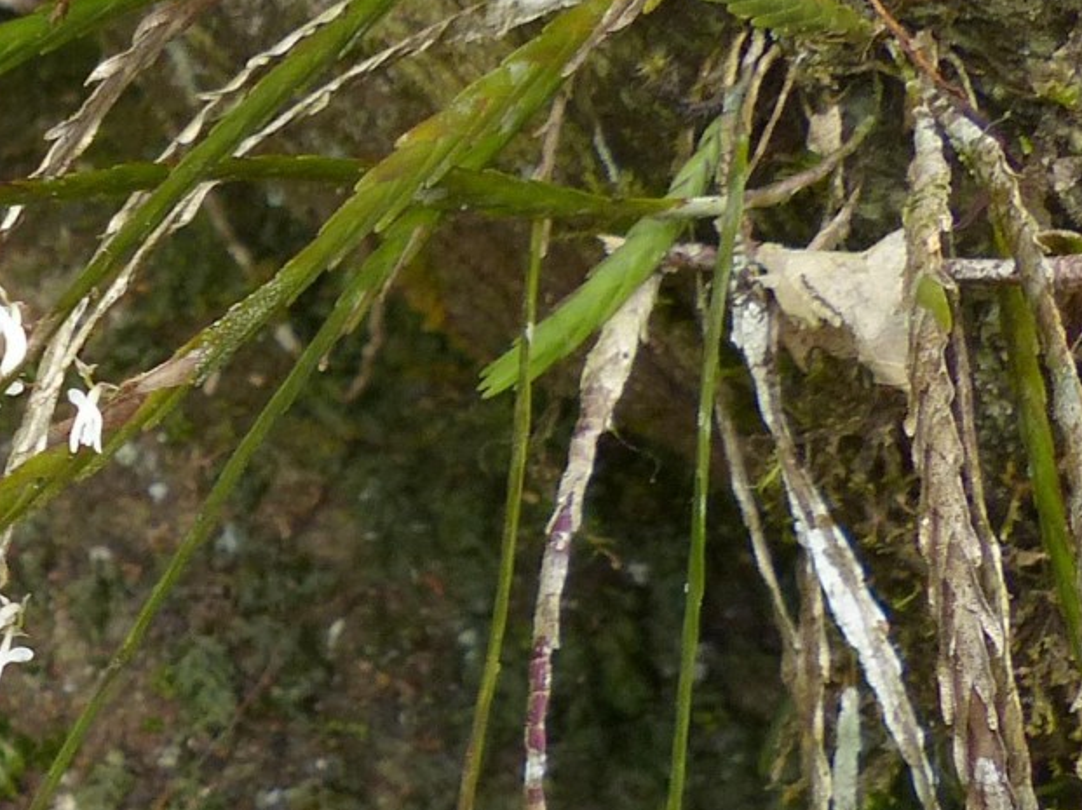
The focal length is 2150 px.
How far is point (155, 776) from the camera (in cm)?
44.6
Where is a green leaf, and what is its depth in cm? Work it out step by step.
Position in the image: (601, 284)
Endpoints: (490, 398), (720, 124)
Size in the image = sqrt((720 - 490)^2 + (398 - 124)^2) = 358 px
Real size ≈ 5.2 cm
Depth = focal length * real size / size in the image = 2150 * 5.2 / 358 = 31.2 cm
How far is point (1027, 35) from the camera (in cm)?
30.7
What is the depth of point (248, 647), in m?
0.45
